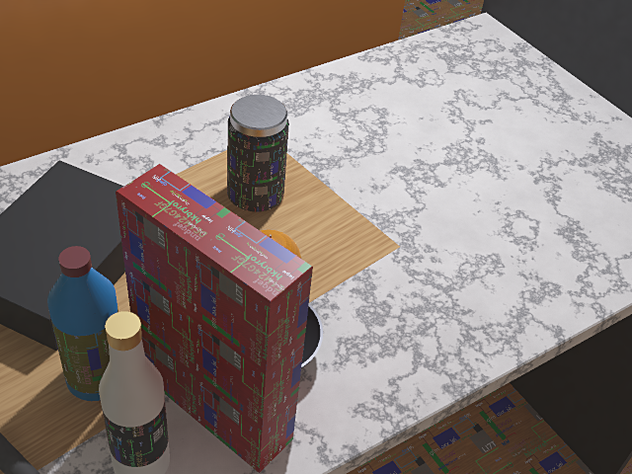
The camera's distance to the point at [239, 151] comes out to 108.4 centimetres.
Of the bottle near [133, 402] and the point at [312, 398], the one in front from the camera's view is the bottle near [133, 402].
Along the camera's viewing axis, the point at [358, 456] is 91.6 centimetres out.
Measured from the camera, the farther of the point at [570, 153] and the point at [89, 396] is the point at [570, 153].
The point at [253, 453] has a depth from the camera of 87.0 centimetres.
